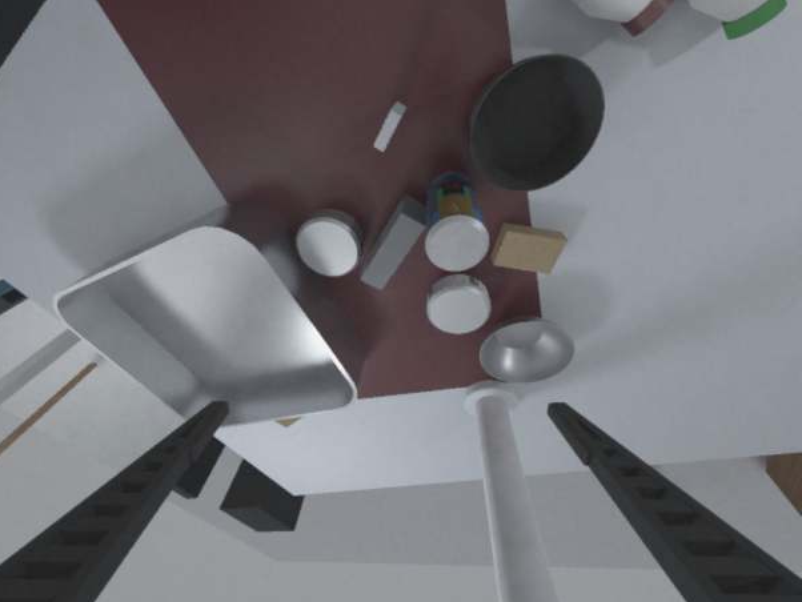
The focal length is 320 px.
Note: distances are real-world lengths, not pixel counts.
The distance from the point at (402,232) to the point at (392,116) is 11 cm.
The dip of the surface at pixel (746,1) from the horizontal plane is 39°.
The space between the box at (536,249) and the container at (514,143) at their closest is 6 cm.
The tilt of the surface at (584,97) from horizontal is 82°.
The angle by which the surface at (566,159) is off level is 86°.
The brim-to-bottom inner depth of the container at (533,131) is 5 cm.
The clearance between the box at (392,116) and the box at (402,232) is 6 cm.
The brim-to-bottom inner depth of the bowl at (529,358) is 4 cm.
